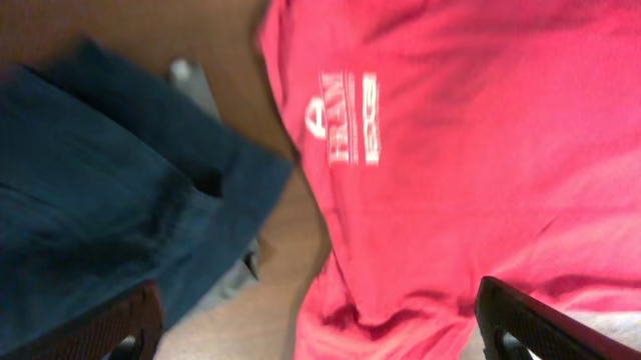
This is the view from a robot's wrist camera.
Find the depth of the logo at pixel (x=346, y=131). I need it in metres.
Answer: approximately 0.369 metres
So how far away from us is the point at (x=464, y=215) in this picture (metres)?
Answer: approximately 0.366 metres
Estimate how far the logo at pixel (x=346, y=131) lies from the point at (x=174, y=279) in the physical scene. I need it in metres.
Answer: approximately 0.227 metres
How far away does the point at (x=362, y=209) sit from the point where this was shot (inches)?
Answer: approximately 14.6 inches
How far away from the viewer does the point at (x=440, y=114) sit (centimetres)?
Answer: approximately 36.5 centimetres
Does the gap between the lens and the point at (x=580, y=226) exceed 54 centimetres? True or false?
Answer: false
